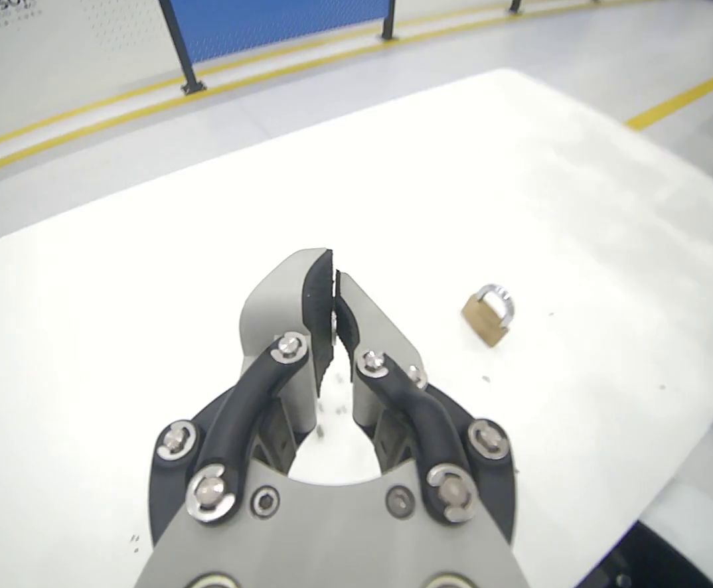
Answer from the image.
Q1. Work out which of the lock near <488, 318> and the spot at <573, 172> is closer to the camera.
A1. the lock near <488, 318>

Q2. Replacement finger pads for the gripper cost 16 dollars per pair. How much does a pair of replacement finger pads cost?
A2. 16 dollars

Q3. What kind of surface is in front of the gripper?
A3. A white tabletop

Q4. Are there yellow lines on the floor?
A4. Yes, there are yellow lines on the floor.

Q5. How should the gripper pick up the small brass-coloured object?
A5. Close the jaws firmly on the flat sides of its body, keeping clear of the shackle.

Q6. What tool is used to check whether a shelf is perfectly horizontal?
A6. A spirit level

